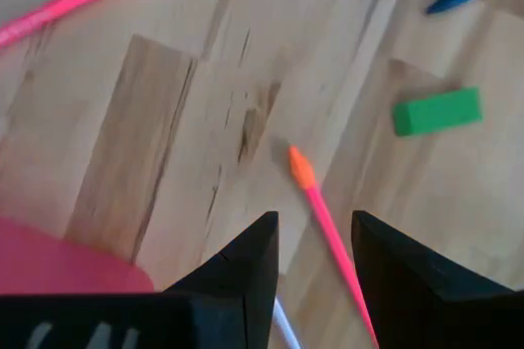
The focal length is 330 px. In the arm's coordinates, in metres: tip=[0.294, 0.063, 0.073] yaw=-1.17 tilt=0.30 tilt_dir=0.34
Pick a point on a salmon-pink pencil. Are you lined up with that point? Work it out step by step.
Salmon-pink pencil: pixel (327, 223)
Where the gripper would land: (305, 191)
Error right in the picture: about 0.013 m
Error up in the picture: about -0.020 m
Picture right, in the arm's axes = (cos(yaw), sin(yaw)) = (cos(-1.17), sin(-1.17)) = (0.390, -0.921)
Picture up, in the arm's axes = (-sin(yaw), cos(yaw)) = (0.921, 0.390)
Move = error right * picture right + error up * picture up = 0.013 * (0.390, -0.921) + (-0.020) * (0.921, 0.390) = (-0.013, -0.020) m
Target = tip + move = (0.294, 0.063) + (-0.013, -0.020) = (0.281, 0.043) m
Length of the move = sqrt((-0.013)^2 + (-0.020)^2) = 0.024 m
Lined up (within 0.02 m)? 0.024 >= 0.02, so no
